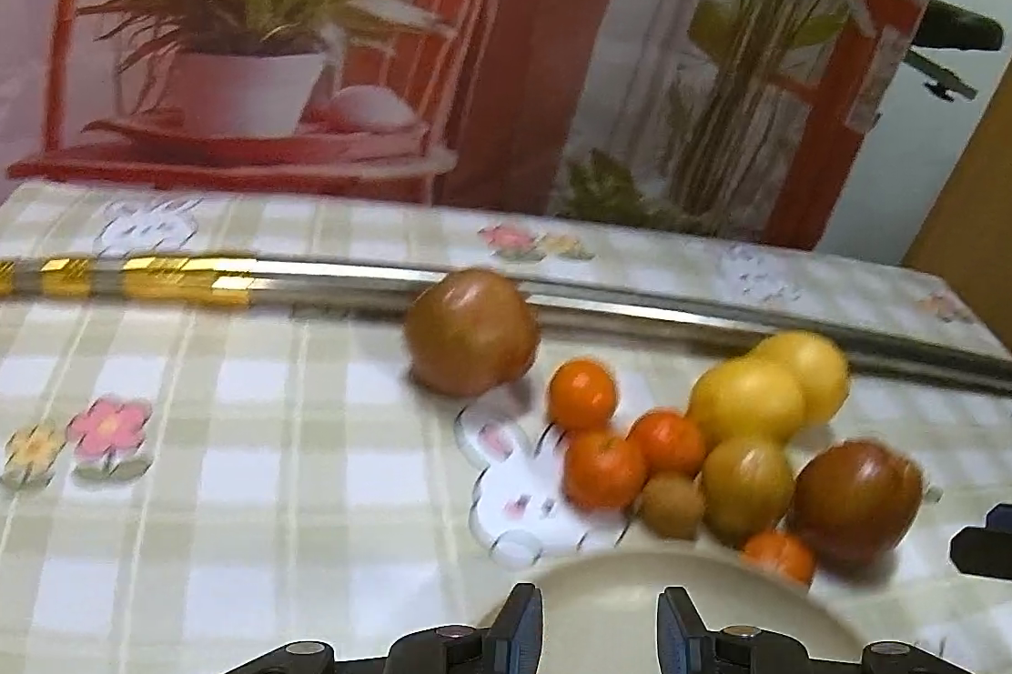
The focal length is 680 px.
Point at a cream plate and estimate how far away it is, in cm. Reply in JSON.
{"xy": [609, 618], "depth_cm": 26.1}
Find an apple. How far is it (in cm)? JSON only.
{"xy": [859, 500], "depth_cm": 30.5}
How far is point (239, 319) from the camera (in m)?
0.331
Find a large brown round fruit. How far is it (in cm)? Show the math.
Position in the image: (472, 332)
Edges: (410, 356), (530, 309)
Size in the image = sqrt((530 - 410)**2 + (356 - 309)**2) = 129 px
True size ~ 6.1 cm
Distance from the camera = focal length * true size / size in the image = 680 * 6.1 / 129 = 32.2 cm
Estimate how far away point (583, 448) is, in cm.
30.2
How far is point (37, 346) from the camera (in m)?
0.270
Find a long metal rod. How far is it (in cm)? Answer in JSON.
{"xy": [700, 323], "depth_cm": 41.9}
